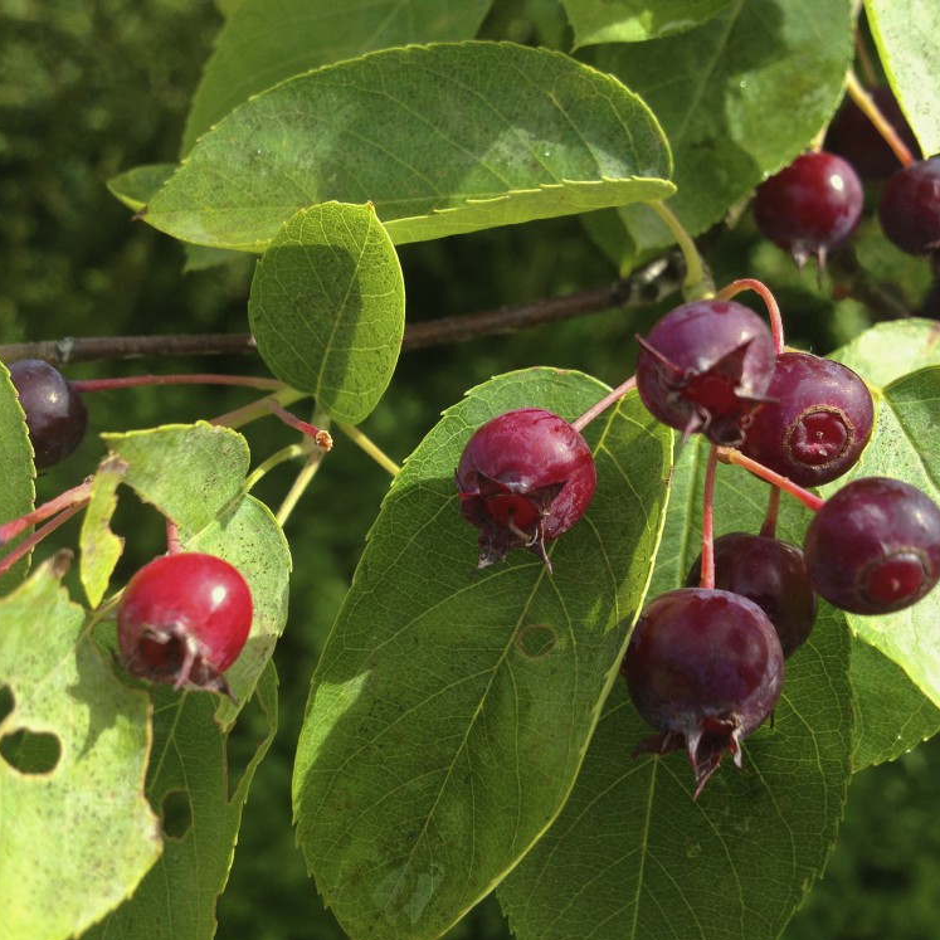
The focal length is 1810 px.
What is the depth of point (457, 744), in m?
0.119
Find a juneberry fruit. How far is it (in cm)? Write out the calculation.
Pixel: (704, 676)
Edges: (696, 797), (706, 590)
Size in the image = √((706 − 696)² + (797 − 590)²) = 207 px
Actual size ≈ 1.3 cm
Distance from the camera = focal length × actual size / size in the image = 1810 × 1.3 / 207 = 11.4 cm
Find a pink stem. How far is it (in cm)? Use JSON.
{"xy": [707, 521], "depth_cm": 11.9}
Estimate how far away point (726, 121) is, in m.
0.142
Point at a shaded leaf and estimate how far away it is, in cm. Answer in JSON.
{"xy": [467, 676], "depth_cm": 12.0}
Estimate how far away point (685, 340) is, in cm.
10.8
